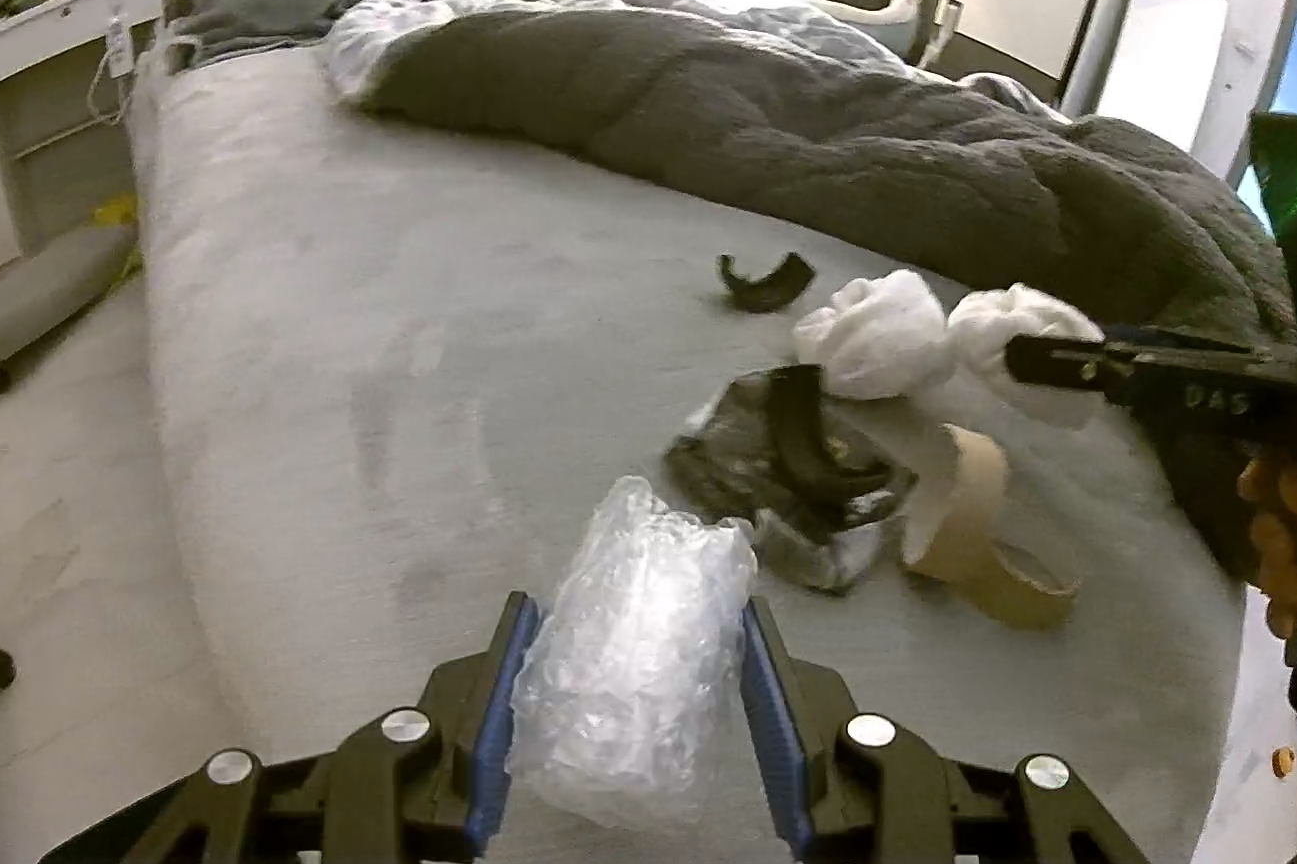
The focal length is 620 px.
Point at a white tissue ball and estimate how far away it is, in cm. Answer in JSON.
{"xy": [876, 341], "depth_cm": 22.8}
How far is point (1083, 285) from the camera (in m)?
0.298
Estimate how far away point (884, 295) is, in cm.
23.5
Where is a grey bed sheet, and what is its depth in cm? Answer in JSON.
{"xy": [415, 345], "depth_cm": 23.4}
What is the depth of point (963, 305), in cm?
21.6
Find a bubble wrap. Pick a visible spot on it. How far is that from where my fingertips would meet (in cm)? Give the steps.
Where the fingertips would meet: at (633, 615), depth ≈ 13.1 cm
Bubble wrap: at (626, 684), depth ≈ 9.2 cm
Forward = object depth - fingertip depth = 9.2 - 13.1 = -3.9 cm
Right of the fingertips ≈ -0.1 cm
Down from the fingertips ≈ 0.1 cm
Straight-line distance = sqrt(forward^2 + right^2 + down^2) = sqrt((-3.9)^2 + (-0.1)^2 + 0.1^2) = 3.9 cm
